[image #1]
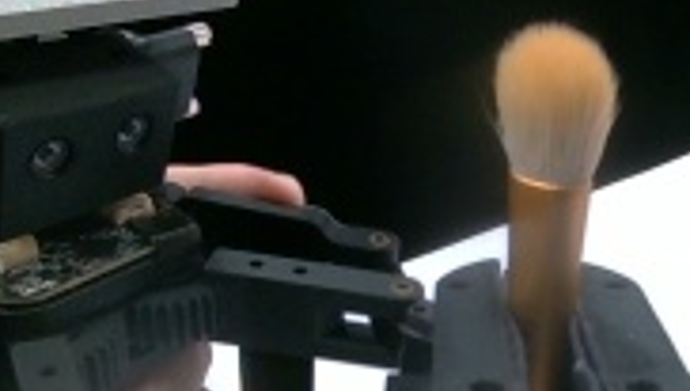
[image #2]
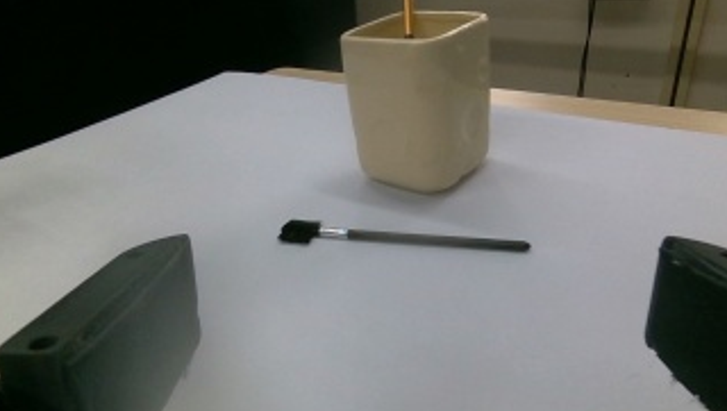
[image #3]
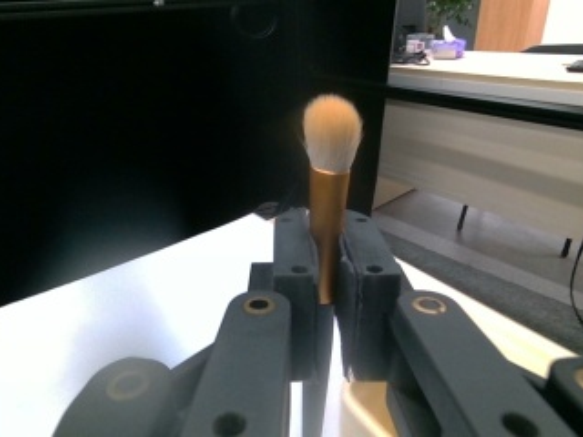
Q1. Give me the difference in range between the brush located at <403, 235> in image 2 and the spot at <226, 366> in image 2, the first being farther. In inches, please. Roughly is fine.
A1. 3 inches

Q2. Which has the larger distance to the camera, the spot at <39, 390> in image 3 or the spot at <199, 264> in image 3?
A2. The spot at <199, 264> in image 3

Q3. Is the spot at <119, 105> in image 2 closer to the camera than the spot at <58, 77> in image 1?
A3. No

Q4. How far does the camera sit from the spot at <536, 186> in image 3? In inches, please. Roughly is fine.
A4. 51 inches

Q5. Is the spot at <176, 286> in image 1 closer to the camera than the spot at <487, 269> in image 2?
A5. Yes

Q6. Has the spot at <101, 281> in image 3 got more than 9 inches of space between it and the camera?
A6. Yes

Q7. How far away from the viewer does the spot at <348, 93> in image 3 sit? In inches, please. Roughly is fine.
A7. 50 inches

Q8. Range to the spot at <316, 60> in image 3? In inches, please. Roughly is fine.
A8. 54 inches

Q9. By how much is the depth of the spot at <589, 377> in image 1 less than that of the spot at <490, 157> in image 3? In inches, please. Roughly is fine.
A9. 52 inches

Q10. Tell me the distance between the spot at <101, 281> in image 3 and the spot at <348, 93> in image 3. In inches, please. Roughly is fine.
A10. 40 inches

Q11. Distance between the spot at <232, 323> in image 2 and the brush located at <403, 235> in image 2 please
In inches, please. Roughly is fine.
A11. 5 inches

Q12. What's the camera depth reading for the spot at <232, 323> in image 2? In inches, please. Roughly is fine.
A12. 11 inches

